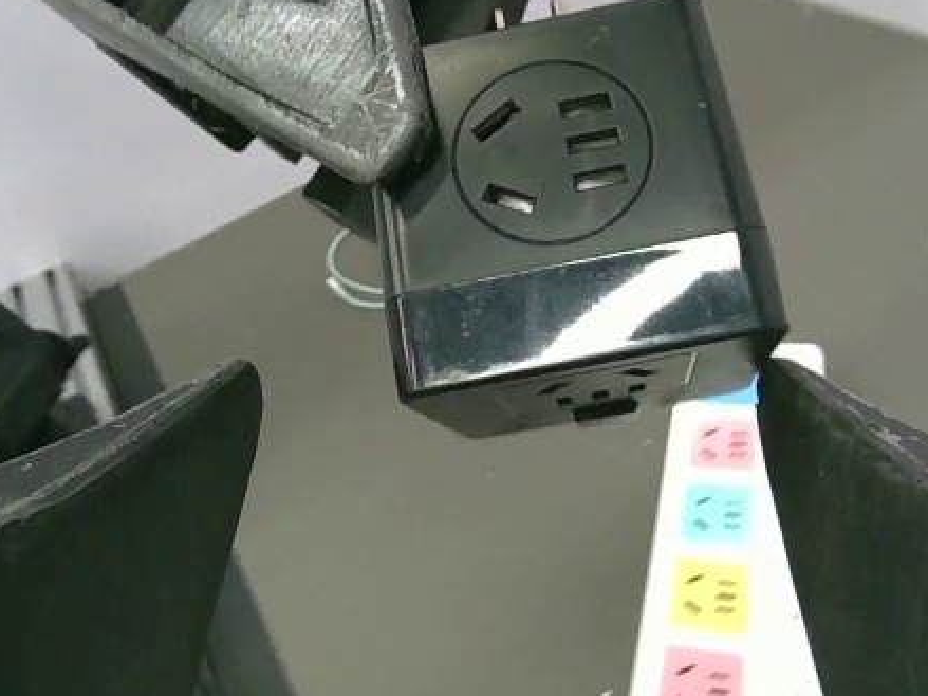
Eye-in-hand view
Hooking the white power strip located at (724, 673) and towing it leftward across the picture would take it which way, away from the centre or toward the centre? Return JSON. -> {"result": "toward the centre"}
Applying a synthetic depth-of-field filter focused right near the lens, which would lose more detail, the white power strip or the black cube plug? Return JSON. -> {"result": "the white power strip"}
A robot reported the black cube plug as the less distant object compared with the white power strip. Was that report accurate? Return JSON. -> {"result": "yes"}
A mislabeled point sits on the black cube plug although it was supposed to mark the white power strip. Is the mistake an offset to the left or right? Return JSON. -> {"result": "left"}
